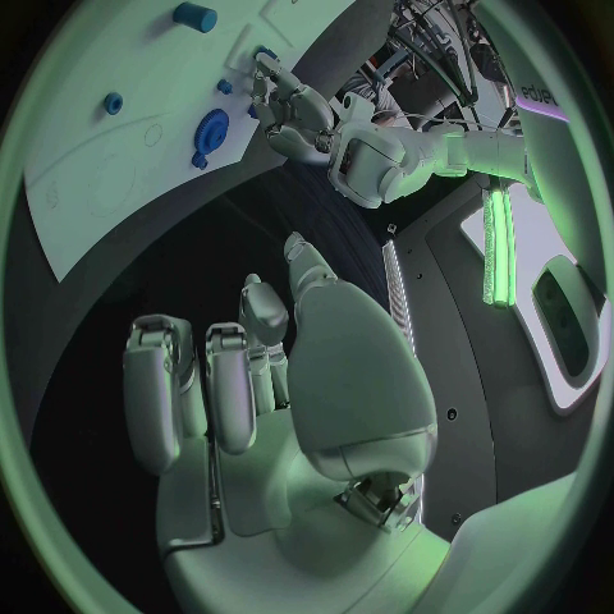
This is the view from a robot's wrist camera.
How much distance separates the camera from pixel <427, 237>? (in m)
approx. 2.10 metres
Between pixel <253, 173> and pixel <320, 218>, what's the distance? (in m)
approx. 1.08 metres
Find the distance between pixel <432, 361> and the camera. (in m)
approx. 1.29 metres
Is pixel <409, 265> farther from the camera than pixel <319, 225>?
yep
From the camera, how far is pixel <320, 218>? (in m)
approx. 1.48 metres
What distance separates pixel <432, 361> from pixel <319, 225>? (in m)
approx. 1.44 metres
